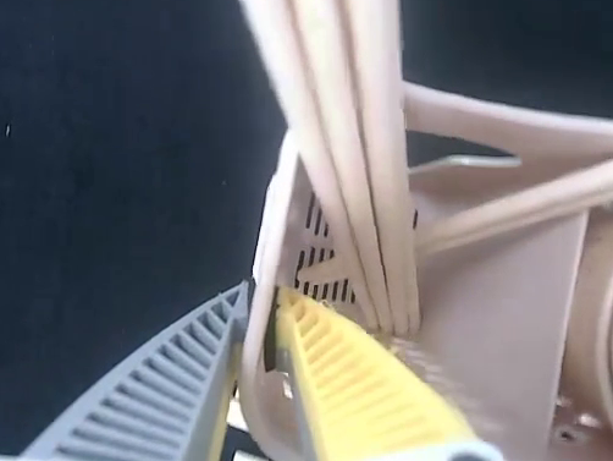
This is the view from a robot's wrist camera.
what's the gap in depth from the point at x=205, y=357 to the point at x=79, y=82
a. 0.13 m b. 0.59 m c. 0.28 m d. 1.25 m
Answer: a
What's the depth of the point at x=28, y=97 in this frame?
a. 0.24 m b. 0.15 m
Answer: a
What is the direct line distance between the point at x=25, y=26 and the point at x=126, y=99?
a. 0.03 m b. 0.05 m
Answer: b
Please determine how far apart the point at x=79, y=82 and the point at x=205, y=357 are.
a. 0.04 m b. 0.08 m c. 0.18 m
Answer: c
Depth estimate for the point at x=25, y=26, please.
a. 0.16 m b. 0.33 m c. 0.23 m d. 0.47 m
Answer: c
